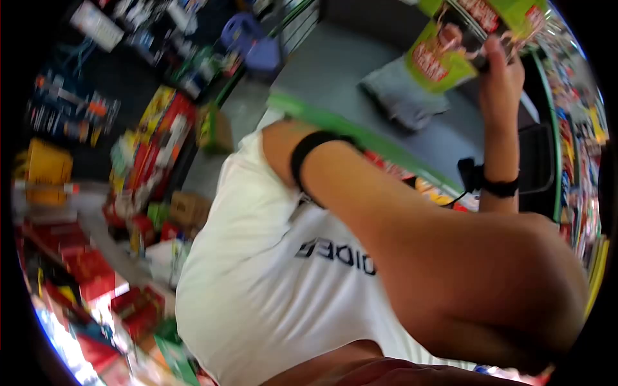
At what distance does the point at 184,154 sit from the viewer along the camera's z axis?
129.3 cm

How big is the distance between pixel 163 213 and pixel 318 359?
156.1cm

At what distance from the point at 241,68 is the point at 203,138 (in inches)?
28.74

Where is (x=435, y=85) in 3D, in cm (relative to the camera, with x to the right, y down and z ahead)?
(17.7, -15.2, 21.6)

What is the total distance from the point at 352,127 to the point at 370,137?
4.3 cm

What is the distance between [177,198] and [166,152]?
34.1 cm

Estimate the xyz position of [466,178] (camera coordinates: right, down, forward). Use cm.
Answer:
(27.4, -2.1, 27.5)

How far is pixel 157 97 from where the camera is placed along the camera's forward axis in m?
0.939

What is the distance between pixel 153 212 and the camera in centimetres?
112.8

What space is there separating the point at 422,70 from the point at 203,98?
155.3 centimetres

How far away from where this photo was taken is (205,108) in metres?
1.118

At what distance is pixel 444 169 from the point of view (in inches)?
15.17

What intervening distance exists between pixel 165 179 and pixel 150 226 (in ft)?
1.211

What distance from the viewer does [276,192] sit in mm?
226

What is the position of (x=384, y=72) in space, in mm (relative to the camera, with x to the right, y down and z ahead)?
(152, -252, 348)

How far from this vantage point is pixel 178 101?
102.0 cm

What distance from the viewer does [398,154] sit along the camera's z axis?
0.391 metres

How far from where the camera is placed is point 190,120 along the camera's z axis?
1.226 m
